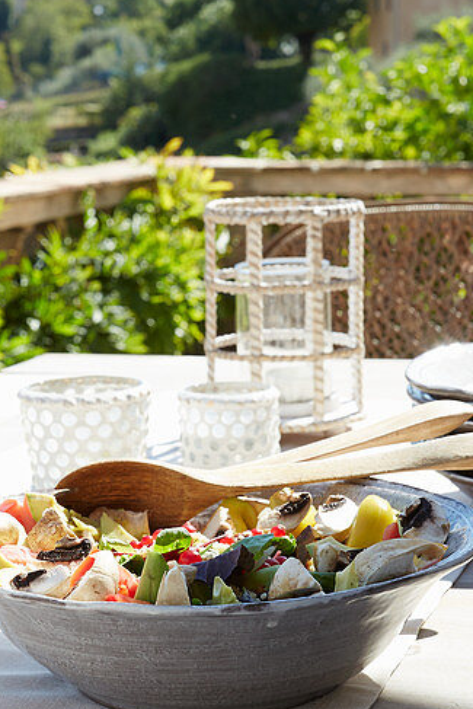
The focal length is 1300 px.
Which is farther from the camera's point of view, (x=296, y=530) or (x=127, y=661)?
(x=296, y=530)

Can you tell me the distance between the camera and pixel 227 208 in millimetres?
1233

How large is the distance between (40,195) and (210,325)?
2186mm

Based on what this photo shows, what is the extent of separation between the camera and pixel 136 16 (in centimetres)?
5507

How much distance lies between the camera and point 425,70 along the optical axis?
163 inches

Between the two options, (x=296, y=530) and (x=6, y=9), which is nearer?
(x=296, y=530)

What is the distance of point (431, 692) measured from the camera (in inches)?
29.4

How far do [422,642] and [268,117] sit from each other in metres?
38.2

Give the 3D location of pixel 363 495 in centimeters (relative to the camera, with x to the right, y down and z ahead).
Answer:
(8, 9, 87)

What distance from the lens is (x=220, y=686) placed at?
68 cm

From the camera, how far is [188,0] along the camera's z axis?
154ft

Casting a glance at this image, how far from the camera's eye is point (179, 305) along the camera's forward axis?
3.64 meters

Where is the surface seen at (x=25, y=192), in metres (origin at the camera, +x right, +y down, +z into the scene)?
(-0.55, -0.42, 3.37)

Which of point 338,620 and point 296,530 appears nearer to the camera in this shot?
point 338,620

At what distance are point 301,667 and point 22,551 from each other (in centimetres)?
18

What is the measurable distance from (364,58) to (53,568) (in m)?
4.32

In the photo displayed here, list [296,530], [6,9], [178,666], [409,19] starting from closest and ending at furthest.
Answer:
[178,666], [296,530], [409,19], [6,9]

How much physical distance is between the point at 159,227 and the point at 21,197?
1.60ft

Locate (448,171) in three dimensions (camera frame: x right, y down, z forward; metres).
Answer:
(0.53, -0.46, 3.29)

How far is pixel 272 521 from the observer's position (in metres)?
0.81

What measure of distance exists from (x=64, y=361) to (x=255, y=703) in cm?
111

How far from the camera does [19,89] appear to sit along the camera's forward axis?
52.2 metres

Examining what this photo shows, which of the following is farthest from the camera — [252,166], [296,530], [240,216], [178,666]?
[252,166]
